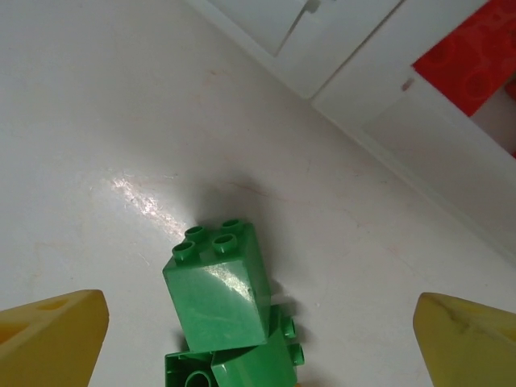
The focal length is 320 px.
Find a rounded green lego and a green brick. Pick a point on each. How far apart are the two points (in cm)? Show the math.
Rounded green lego: at (224, 243), depth: about 11.6 cm
Green brick: at (215, 277), depth: about 11.5 cm
Difference across the image: about 1.2 cm
Depth difference = 11.6 - 11.5 = 0.1 cm
Total distance = sqrt(difference across the image^2 + depth difference^2) = sqrt(1.2^2 + 0.1^2) = 1.2 cm
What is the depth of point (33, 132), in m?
0.14
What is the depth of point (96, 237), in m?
0.15
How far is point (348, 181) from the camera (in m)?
0.13
